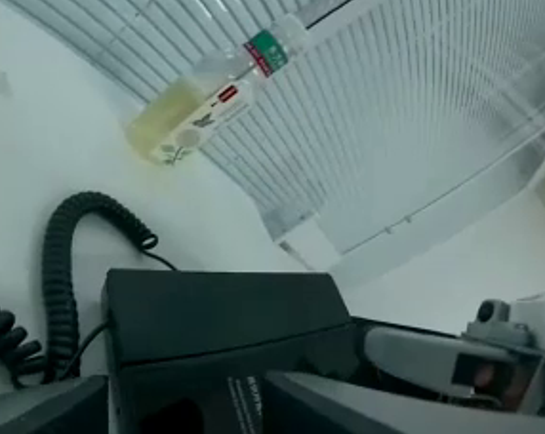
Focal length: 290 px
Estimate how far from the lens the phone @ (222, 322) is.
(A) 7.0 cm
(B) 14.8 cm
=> (B)
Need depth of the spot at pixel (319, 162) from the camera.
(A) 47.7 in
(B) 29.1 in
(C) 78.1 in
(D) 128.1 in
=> (B)
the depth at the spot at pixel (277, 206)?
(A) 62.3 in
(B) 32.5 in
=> (B)
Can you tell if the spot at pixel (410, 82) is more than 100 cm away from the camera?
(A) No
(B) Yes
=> (A)
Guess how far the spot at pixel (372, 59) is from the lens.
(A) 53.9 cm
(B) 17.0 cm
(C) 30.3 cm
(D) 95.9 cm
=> (A)
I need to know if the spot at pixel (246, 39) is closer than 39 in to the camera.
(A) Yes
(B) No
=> (A)
